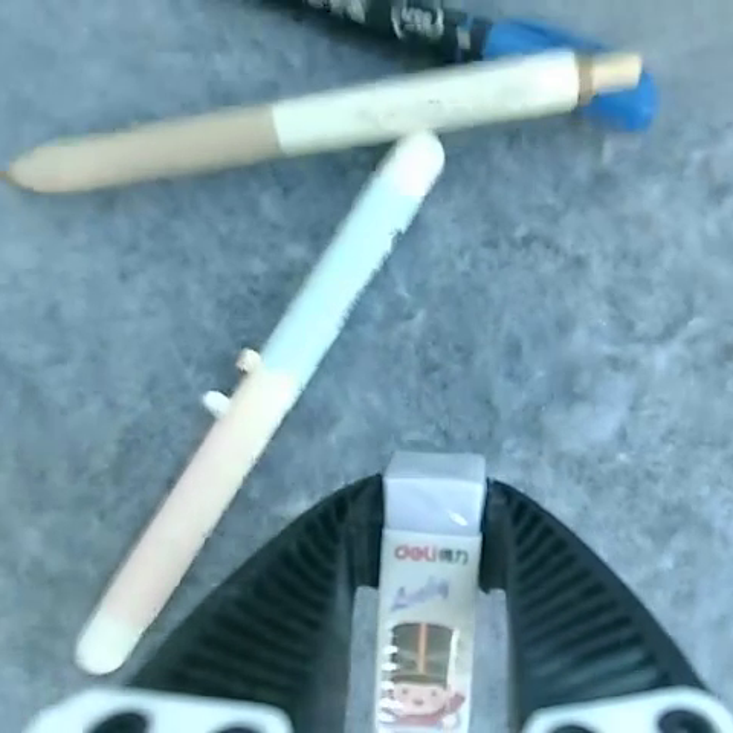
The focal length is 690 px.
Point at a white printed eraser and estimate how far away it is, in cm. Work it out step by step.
Position in the image: (435, 558)
Endpoints: (379, 590), (475, 596)
Span in pixels = sqrt((475 - 379)^2 + (596 - 590)^2) = 96 px
True span ≈ 1.6 cm
Distance from the camera = focal length * true span / span in pixels = 690 * 1.6 / 96 = 11.5 cm
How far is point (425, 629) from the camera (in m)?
0.117
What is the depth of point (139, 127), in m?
0.164
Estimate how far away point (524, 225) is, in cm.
16.6
